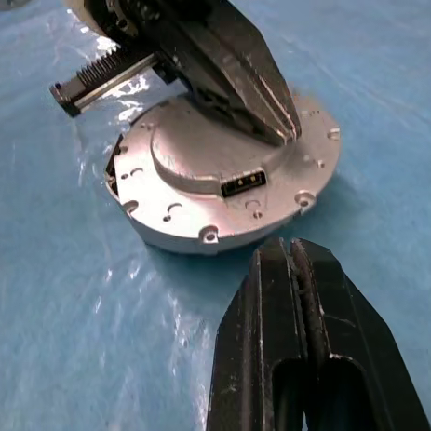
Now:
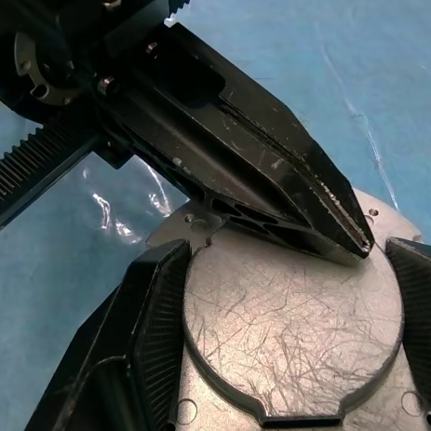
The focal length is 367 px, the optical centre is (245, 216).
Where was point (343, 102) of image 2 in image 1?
[275, 42]
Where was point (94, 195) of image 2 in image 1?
hidden
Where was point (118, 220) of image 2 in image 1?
hidden
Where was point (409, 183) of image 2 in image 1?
[329, 66]
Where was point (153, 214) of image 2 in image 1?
hidden
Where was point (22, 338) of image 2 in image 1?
[111, 207]
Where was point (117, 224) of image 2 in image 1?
hidden
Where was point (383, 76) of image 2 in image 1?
[299, 19]
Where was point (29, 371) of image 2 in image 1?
[121, 217]
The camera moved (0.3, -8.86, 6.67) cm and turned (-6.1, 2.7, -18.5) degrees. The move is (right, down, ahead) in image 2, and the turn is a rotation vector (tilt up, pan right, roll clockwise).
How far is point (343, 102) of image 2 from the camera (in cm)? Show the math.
Same point in image 1: (275, 42)
Lens distortion: small
With the camera's turn undone = (275, 42) rotated by (6.1, -2.7, 18.5) degrees = (322, 11)
Parallax in y = 11 - 102 = -91 px
Pixels from centre = 11 - 216 = -205 px
Depth = (focal length × move down - pixels from centre × move ahead) / parallax = (367 × (-8.86) - (-205) × 6.67) / (-91) = (-3251.62 - (-1367.35)) / (-91) = -1884.27 / (-91) = 20.7 cm
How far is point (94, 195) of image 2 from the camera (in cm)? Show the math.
Same point in image 1: hidden, so can't triangulate
Estimated depth ≈ 15.5 cm
